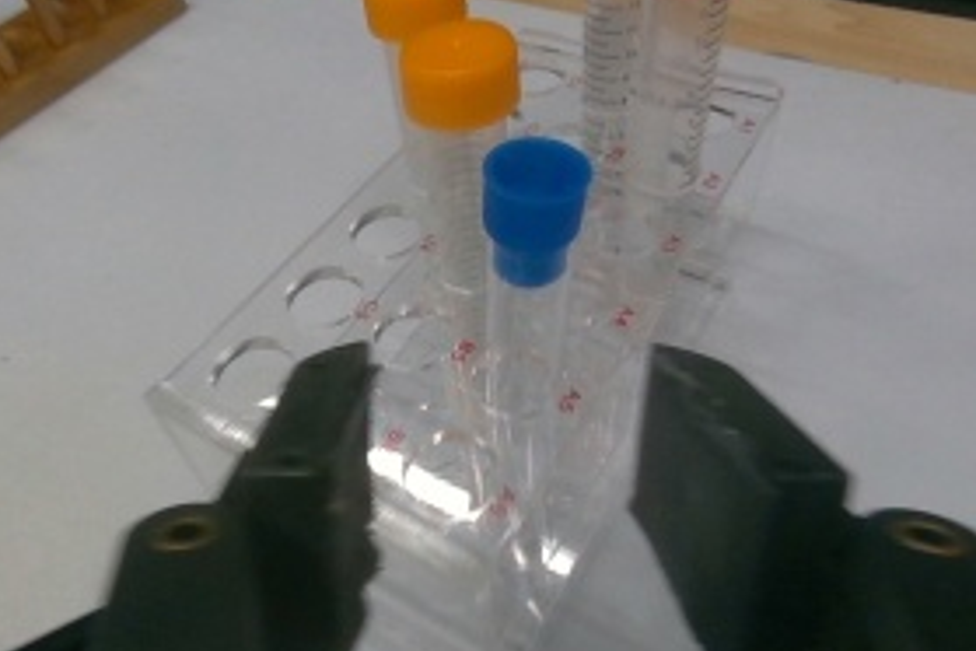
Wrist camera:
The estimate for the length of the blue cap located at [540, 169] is 2.3 centimetres.
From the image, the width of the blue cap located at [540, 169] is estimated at 1.4 centimetres.
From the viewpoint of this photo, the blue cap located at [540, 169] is 11.3 centimetres away.
